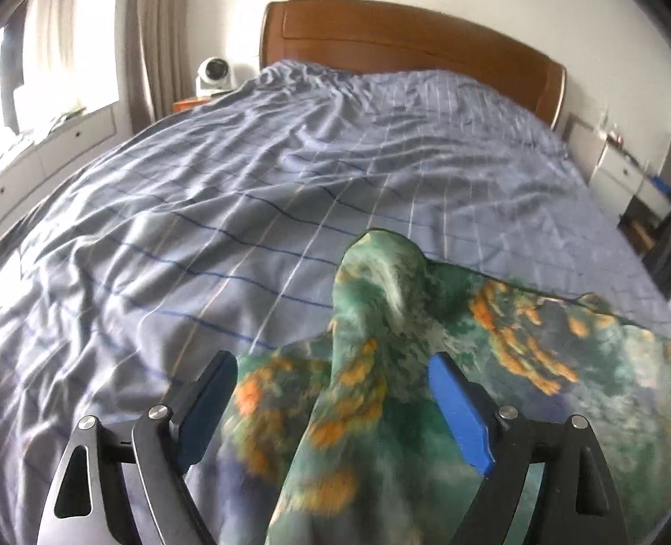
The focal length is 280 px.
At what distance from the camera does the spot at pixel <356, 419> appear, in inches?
The distance between the lens and the spot at pixel <356, 419> is 4 inches.

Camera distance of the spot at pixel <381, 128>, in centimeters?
From the lens, the spot at pixel <381, 128> is about 64 centimeters away.

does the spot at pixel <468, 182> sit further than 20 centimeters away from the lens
Yes

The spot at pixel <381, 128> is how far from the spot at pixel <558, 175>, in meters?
The distance separating the spot at pixel <558, 175> and the spot at pixel <381, 128> is roughly 0.68 meters.

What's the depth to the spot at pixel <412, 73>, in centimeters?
Seen from the camera, the spot at pixel <412, 73> lies at a depth of 104 centimeters.

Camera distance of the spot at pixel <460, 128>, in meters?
The z-distance from the camera to the spot at pixel <460, 128> is 0.84 meters.

